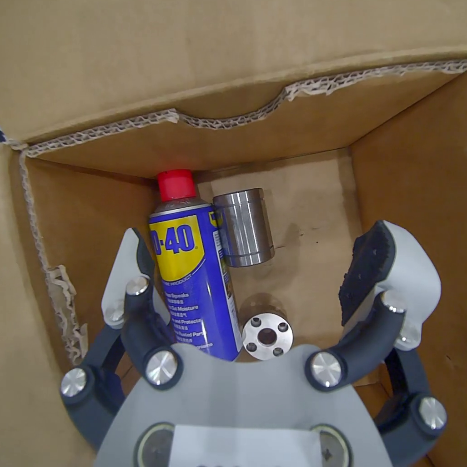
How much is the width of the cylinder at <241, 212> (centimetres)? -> Approx. 4.6 centimetres
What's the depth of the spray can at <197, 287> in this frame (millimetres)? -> Approx. 195 millimetres
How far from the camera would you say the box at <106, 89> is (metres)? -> Approx. 0.091 metres
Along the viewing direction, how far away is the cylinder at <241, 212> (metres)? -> Approx. 0.196 metres
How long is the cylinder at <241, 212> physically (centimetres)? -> Approx. 6.9 centimetres
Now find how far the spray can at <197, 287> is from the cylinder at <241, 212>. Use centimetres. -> Approx. 7.8 centimetres
